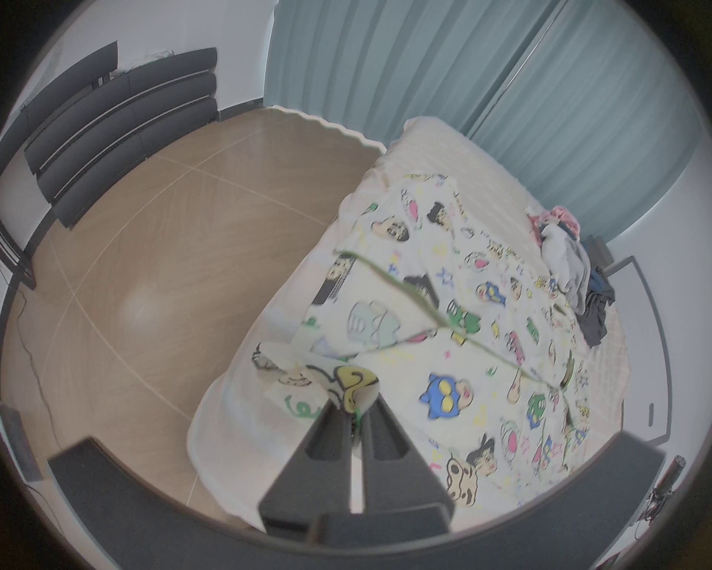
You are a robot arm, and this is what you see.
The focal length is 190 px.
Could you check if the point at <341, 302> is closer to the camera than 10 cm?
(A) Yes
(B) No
B
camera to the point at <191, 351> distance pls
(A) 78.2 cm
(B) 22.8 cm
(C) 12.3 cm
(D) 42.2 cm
D
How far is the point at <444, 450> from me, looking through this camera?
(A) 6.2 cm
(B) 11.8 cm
B
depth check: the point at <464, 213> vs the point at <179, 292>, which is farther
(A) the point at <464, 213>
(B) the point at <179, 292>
B
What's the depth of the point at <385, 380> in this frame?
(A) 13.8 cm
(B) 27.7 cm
A
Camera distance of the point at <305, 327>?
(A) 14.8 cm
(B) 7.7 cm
A
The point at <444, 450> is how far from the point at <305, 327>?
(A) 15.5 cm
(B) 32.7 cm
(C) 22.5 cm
A
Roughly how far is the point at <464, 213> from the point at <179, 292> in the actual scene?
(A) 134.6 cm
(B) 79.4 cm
B
